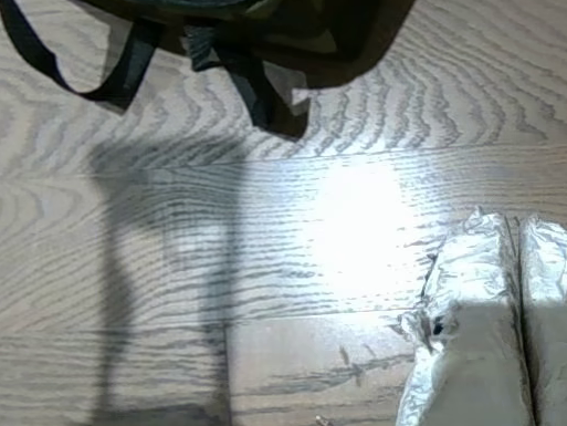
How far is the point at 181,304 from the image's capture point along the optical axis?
629 millimetres

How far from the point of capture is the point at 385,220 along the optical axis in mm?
590

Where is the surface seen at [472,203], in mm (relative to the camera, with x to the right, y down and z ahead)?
(153, -9, 571)

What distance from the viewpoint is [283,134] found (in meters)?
0.62

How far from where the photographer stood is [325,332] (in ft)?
1.95

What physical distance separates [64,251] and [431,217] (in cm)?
31.3

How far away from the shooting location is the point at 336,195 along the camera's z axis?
604 millimetres

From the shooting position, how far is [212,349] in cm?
61.8

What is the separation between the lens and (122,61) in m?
0.67

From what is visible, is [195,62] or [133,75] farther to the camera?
[133,75]

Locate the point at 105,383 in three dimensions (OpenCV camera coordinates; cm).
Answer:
(-14.5, 14.5, 64.0)

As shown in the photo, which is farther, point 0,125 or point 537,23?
point 0,125

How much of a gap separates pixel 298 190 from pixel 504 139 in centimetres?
17.5

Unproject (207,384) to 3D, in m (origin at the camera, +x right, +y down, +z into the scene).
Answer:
(-0.061, 0.144, 0.616)

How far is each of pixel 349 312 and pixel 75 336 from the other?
23.5 centimetres

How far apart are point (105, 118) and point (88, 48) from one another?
63 millimetres

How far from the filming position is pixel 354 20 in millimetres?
573

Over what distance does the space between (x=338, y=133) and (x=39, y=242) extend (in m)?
0.27

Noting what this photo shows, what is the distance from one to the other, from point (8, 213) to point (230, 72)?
22.6 cm

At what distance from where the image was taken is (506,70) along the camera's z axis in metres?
0.58
